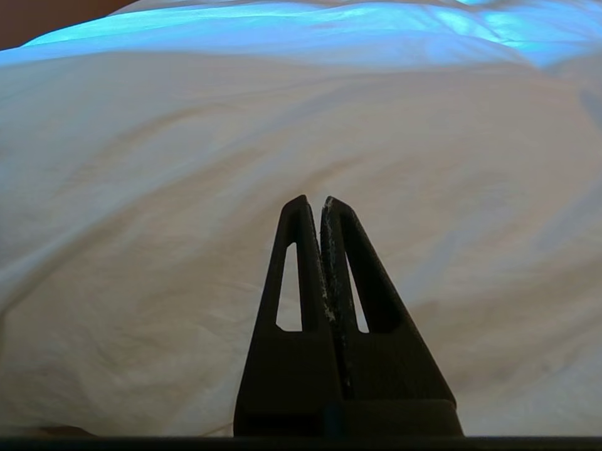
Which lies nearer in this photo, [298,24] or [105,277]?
[105,277]

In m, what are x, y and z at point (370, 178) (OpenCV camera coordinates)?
(0.058, -0.040, 0.341)

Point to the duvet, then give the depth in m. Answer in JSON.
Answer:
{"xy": [200, 187], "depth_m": 0.348}

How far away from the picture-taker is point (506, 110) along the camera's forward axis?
15.65 inches

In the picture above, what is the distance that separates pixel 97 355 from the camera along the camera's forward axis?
361 mm

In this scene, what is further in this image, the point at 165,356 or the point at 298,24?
the point at 298,24

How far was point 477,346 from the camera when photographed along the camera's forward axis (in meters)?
0.303

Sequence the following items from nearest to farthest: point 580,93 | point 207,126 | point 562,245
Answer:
point 562,245, point 207,126, point 580,93

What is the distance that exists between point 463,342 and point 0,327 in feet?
1.342

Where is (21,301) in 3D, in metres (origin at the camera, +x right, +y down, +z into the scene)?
(-0.256, 0.070, 0.358)

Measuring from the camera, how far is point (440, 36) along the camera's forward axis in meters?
0.686

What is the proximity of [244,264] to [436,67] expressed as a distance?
0.382 meters

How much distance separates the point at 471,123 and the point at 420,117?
47 millimetres

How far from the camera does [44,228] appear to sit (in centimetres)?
35.7

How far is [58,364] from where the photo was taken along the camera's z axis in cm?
36.9

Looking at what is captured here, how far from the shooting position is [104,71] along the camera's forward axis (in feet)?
1.463

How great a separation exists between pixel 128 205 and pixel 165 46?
0.869ft

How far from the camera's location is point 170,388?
1.183 feet
